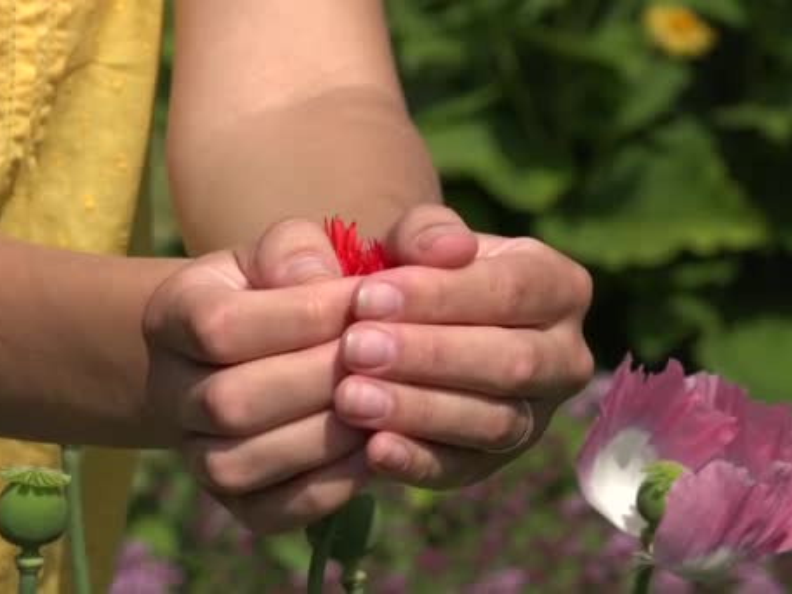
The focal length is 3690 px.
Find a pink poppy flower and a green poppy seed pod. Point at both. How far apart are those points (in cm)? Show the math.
Pink poppy flower: at (719, 473), depth ~ 112.6 cm
Green poppy seed pod: at (32, 506), depth ~ 106.9 cm
Offset across the image ~ 20.6 cm
Depth offset = 112.6 - 106.9 = 5.7 cm
Straight-line distance = sqrt(offset across the image**2 + depth offset**2) = sqrt(20.6**2 + 5.7**2) = 21.4 cm
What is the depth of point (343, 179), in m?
1.344
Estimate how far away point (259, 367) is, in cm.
107.3
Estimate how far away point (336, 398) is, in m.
1.075
